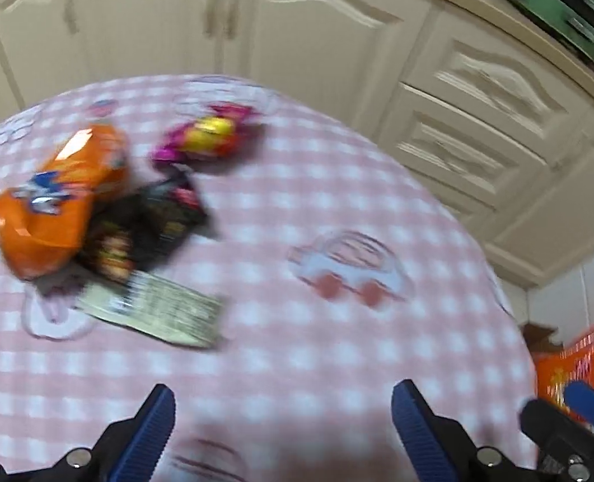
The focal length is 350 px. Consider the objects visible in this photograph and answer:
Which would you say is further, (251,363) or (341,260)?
(341,260)

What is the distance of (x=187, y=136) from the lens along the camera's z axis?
0.192 m

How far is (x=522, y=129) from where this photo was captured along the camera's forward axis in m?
0.634

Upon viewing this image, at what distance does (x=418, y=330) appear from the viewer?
185 mm

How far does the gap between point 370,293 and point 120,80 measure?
275 mm

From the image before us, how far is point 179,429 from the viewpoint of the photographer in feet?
0.451

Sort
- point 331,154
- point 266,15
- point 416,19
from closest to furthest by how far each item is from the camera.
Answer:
point 331,154 < point 416,19 < point 266,15

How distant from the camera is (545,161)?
2.197 feet

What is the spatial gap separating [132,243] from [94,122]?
0.133 meters

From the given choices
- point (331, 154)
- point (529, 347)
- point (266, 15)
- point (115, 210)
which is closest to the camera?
point (115, 210)

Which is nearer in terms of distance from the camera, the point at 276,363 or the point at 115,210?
the point at 276,363

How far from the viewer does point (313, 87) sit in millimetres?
736

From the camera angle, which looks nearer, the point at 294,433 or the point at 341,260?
the point at 294,433

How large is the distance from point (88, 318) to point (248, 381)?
9.3cm

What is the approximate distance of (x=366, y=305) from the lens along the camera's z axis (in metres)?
0.187

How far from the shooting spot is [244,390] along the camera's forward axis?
153 millimetres

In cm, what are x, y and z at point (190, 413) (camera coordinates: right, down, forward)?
(-5.0, 8.0, 14.2)

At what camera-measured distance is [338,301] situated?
18.5 cm

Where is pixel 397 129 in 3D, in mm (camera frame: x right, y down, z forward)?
(237, -271, 767)

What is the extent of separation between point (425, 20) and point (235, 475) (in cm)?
72.0

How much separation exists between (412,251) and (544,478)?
163 millimetres

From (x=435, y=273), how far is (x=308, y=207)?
0.090 metres

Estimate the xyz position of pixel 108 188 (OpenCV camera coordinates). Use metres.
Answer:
(-0.096, -0.030, 0.157)
